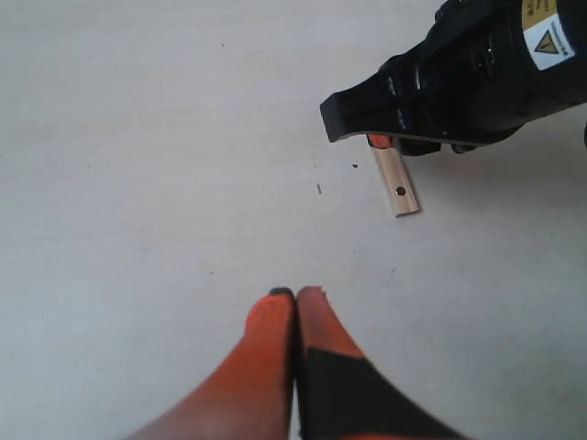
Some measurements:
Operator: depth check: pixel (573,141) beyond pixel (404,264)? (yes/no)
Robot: Yes
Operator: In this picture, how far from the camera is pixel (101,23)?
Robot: About 395 mm
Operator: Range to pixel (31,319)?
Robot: About 298 mm
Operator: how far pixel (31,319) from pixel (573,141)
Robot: About 436 mm
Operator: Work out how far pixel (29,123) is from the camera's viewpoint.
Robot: About 352 mm
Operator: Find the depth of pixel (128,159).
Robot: About 348 mm
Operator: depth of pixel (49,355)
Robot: About 291 mm
